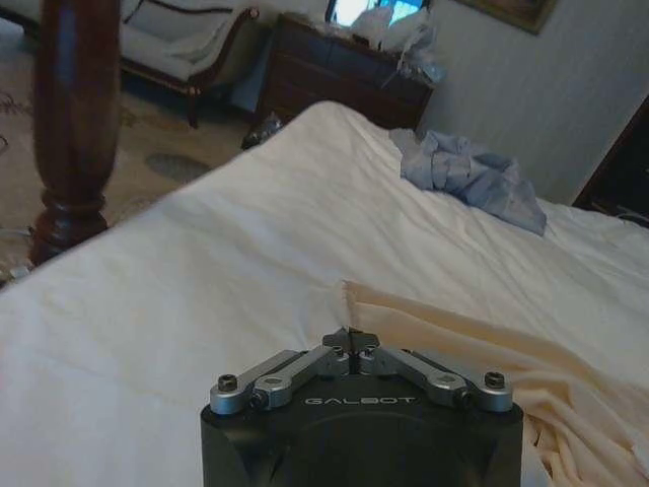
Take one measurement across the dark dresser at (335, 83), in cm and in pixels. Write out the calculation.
True size ≈ 113.7 cm
Edges: (268, 67), (425, 105)
Size in the image = √((425 - 268)² + (105 - 67)²) = 162 px
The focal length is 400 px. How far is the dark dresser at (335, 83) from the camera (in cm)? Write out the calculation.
Distance from the camera = focal length · true size / size in the image = 400 · 113.7 / 162 = 280.7 cm
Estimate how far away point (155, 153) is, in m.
2.19
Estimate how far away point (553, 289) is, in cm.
65.9
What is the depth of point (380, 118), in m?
2.87
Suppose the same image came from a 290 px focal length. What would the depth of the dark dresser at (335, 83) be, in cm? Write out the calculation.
Distance from the camera = focal length · true size / size in the image = 290 · 113.7 / 162 = 203.5 cm
